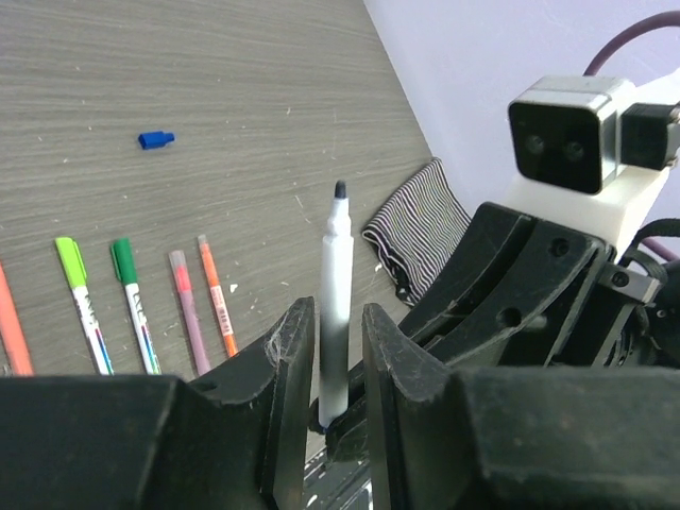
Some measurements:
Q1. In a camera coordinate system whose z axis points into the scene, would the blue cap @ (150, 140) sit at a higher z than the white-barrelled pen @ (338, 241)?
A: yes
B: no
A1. A

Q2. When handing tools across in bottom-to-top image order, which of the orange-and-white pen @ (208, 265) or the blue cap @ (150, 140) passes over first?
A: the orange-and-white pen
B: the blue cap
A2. A

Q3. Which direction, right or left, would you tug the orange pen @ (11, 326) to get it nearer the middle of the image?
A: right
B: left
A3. A

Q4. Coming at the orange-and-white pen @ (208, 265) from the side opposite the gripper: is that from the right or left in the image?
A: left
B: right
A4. A

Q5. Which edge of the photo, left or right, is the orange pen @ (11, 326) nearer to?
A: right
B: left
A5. B

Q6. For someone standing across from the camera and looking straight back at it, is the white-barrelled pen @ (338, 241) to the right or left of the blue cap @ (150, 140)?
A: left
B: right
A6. A

